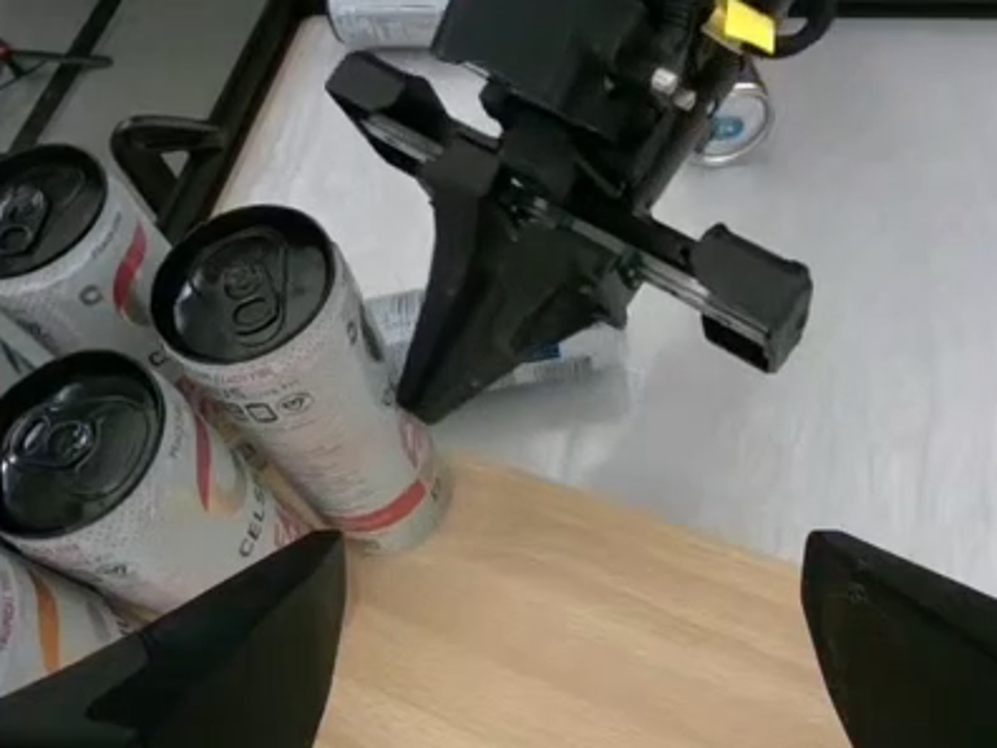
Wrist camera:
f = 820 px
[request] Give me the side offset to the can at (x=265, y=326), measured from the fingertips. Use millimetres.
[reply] left: 72
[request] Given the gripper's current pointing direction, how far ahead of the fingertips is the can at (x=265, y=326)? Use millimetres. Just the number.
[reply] 118
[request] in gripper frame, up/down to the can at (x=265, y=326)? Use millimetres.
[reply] up: 4
